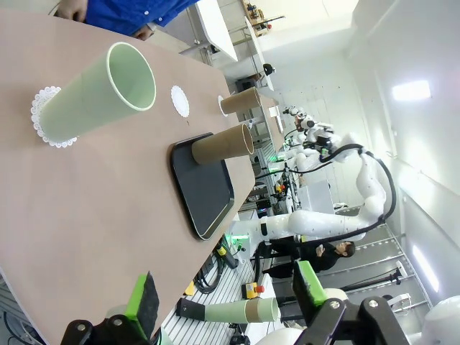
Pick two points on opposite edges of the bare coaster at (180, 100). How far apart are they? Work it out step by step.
Physical size ≈ 10.1 cm
Edges: (173, 85), (187, 117)
Size in pixels = √((187 - 173)² + (117 - 85)²) = 35 px
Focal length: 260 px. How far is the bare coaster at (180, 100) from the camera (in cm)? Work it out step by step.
Depth = focal length × physical size / size in pixels = 260 × 10.1 / 35 = 75.0 cm
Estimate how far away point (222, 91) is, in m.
1.15
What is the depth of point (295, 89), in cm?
457.1
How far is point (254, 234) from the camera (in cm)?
117.0
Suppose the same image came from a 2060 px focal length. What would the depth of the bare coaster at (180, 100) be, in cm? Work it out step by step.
Depth = focal length × physical size / size in pixels = 2060 × 10.1 / 35 = 594.5 cm
